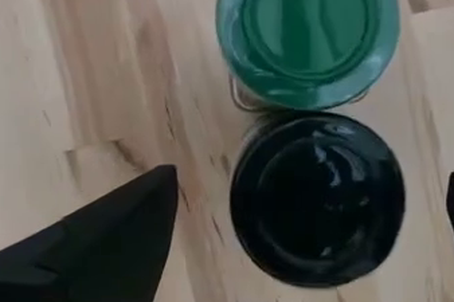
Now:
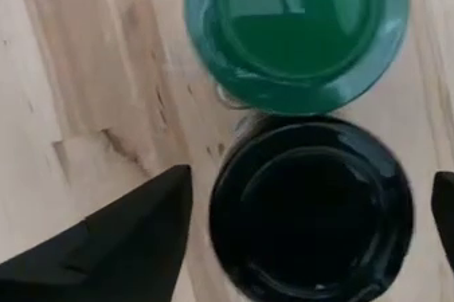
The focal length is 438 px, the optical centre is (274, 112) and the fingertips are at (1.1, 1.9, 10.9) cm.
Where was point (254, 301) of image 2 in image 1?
[266, 270]
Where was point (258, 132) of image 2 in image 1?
[268, 129]
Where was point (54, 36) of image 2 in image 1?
[72, 54]
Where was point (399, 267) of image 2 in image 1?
[390, 249]
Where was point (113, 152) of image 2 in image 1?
[123, 162]
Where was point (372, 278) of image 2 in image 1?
[367, 255]
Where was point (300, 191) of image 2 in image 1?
[308, 171]
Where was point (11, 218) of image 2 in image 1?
[21, 221]
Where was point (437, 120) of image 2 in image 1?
[421, 131]
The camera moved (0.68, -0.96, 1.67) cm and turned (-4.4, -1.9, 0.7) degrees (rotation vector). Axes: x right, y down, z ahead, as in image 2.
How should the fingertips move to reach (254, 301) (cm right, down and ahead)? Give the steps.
Same point in image 1: (266, 270)
Lens distortion: small
Without the rotation = (266, 270) rotated by (4.4, 1.9, -0.7) degrees = (282, 233)
Parallax in y = 233 − 301 = -68 px
Pixels from centre = 233 − 112 = 121 px
Depth = (focal length × move down − pixels from centre × move ahead) / parallax = (438 × (-0.96) − 121 × 1.67) / (-68) = (-420.48 − 202.07) / (-68) = -622.55 / (-68) = 9.2 cm
Right of the camera = (x − centre x) × depth / focal length = (254 − 274) × 9.2 / 438 = -0.4 cm
Down from the camera = (y − centre y) × depth / focal length = (301 − 112) × 9.2 / 438 = 4.0 cm
Offset = (right, down, depth) − fingertips = (-0.4, 4.0, 9.2) − (1.1, 1.9, 10.9) = (-1.5, 2.1, -1.7) cm
Between the fingers? maybe
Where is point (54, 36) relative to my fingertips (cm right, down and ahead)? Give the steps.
Same point in image 1: (72, 54)
Lens distortion: small
Without the rotation = (72, 54) rotated by (4.4, 1.9, -0.7) degrees = (86, 23)
Parallax in x = 86 − 54 = 32 px
Pixels from centre = 86 − 274 = -188 px
Depth = (focal length × move right − pixels from centre × move ahead) / parallax = (438 × 0.68 − (-188) × 1.67) / 32 = (297.84 − (-313.96)) / 32 = 611.8 / 32 = 19.1 cm
Right of the camera = (x − centre x) × depth / focal length = (54 − 274) × 19.1 / 438 = -9.6 cm
Down from the camera = (y − centre y) × depth / focal length = (36 − 112) × 19.1 / 438 = -3.3 cm
Offset = (right, down, depth) − fingertips = (-9.6, -3.3, 19.1) − (1.1, 1.9, 10.9) = (-10.7, -5.2, 8.2) cm
Between the fingers? no
